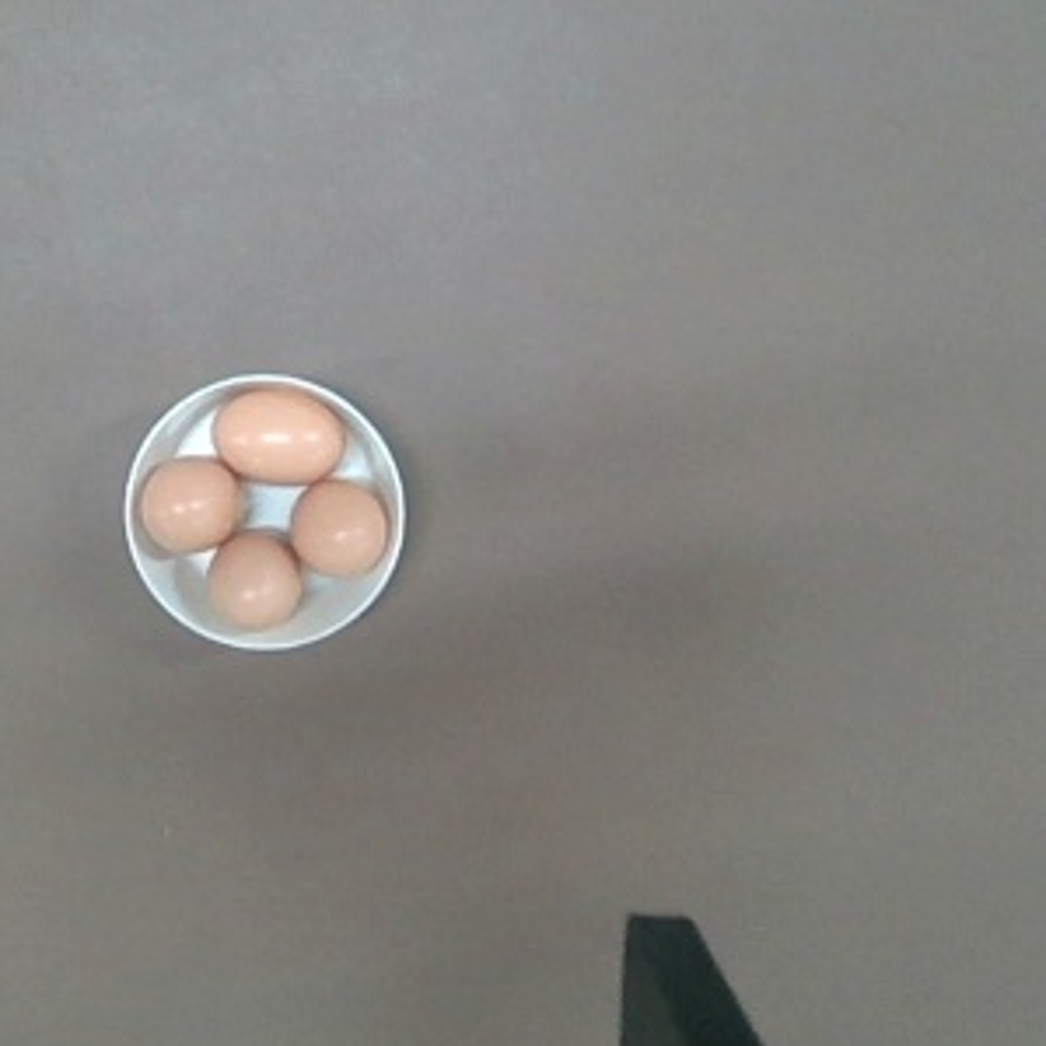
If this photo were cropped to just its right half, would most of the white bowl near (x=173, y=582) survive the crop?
no

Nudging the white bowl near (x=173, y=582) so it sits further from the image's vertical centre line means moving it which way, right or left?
left

